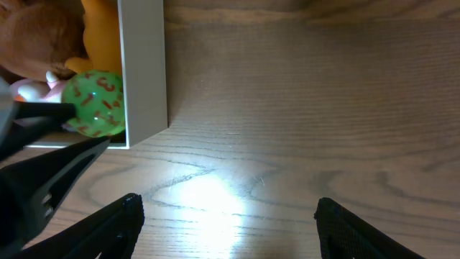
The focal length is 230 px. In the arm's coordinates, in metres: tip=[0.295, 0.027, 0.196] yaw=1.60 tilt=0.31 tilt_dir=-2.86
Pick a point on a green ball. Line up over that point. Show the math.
Green ball: pixel (93, 91)
Spot straight below the gripper: (241, 134)
Error right in the picture ≈ -0.127 m
Error up in the picture ≈ 0.053 m
Picture right, in the arm's axes = (cos(yaw), sin(yaw)) = (cos(1.60), sin(1.60)) = (-0.029, 1.000)
Picture up, in the arm's axes = (-sin(yaw), cos(yaw)) = (-1.000, -0.029)
Move = error right × picture right + error up × picture up = -0.127 × (-0.029, 1.000) + 0.053 × (-1.000, -0.029) = (-0.049, -0.129) m
New position = tip + move = (0.295, 0.027) + (-0.049, -0.129) = (0.246, -0.102) m
Distance to move = √((-0.049)² + (-0.129)²) = 0.138 m
Lined up before moving (within 0.02 m)? 0.138 ≥ 0.02, so no
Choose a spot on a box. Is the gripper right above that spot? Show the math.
Box: pixel (139, 11)
Spot straight below the gripper: (241, 134)
Error right in the picture ≈ -0.096 m
Error up in the picture ≈ 0.129 m
Picture right, in the arm's axes = (cos(yaw), sin(yaw)) = (cos(1.60), sin(1.60)) = (-0.029, 1.000)
Picture up, in the arm's axes = (-sin(yaw), cos(yaw)) = (-1.000, -0.029)
Move = error right × picture right + error up × picture up = -0.096 × (-0.029, 1.000) + 0.129 × (-1.000, -0.029) = (-0.126, -0.100) m
New position = tip + move = (0.295, 0.027) + (-0.126, -0.100) = (0.169, -0.073) m
Distance to move = √((-0.126)² + (-0.100)²) = 0.161 m
Lined up (within 0.02 m)? 0.161 ≥ 0.02, so no
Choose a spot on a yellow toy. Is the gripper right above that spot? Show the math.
Yellow toy: pixel (101, 34)
Spot straight below the gripper: (241, 134)
Error right in the picture ≈ -0.139 m
Error up in the picture ≈ 0.110 m
Picture right, in the arm's axes = (cos(yaw), sin(yaw)) = (cos(1.60), sin(1.60)) = (-0.029, 1.000)
Picture up, in the arm's axes = (-sin(yaw), cos(yaw)) = (-1.000, -0.029)
Move = error right × picture right + error up × picture up = -0.139 × (-0.029, 1.000) + 0.110 × (-1.000, -0.029) = (-0.106, -0.142) m
New position = tip + move = (0.295, 0.027) + (-0.106, -0.142) = (0.189, -0.115) m
Distance to move = √((-0.106)² + (-0.142)²) = 0.177 m
Lined up (within 0.02 m)? 0.177 ≥ 0.02, so no
